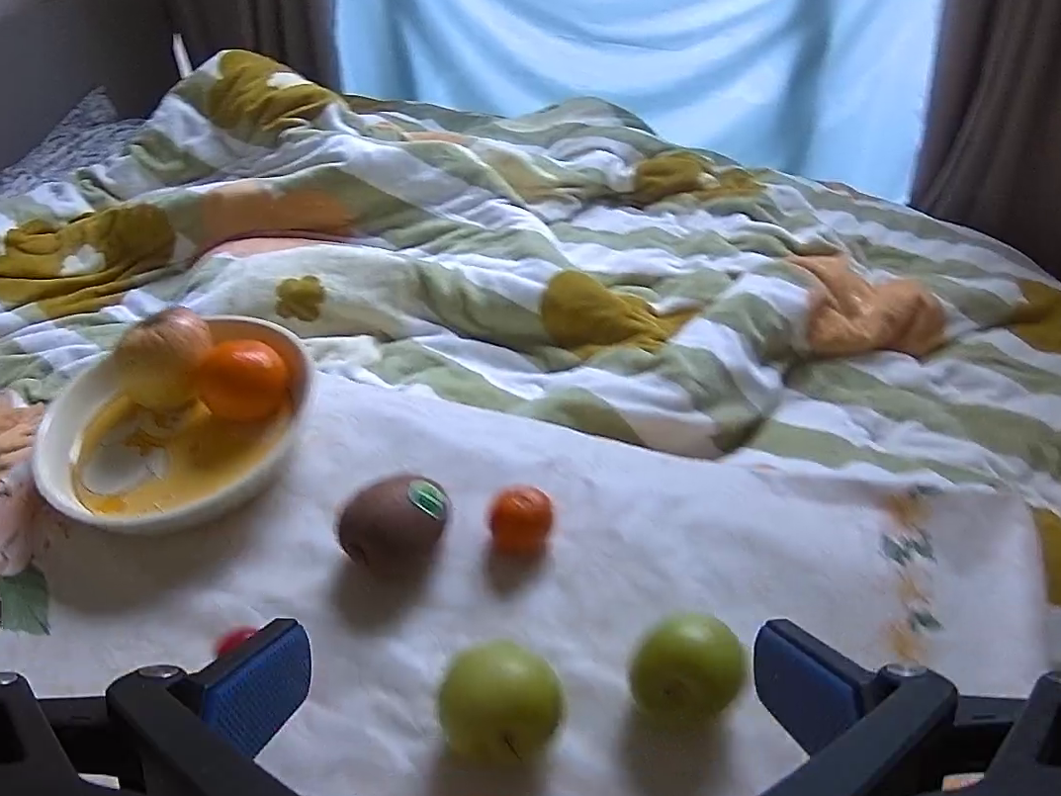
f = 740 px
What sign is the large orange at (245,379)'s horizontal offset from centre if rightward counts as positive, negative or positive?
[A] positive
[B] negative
[B] negative
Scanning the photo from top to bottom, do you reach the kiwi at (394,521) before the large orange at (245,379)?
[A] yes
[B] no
[B] no
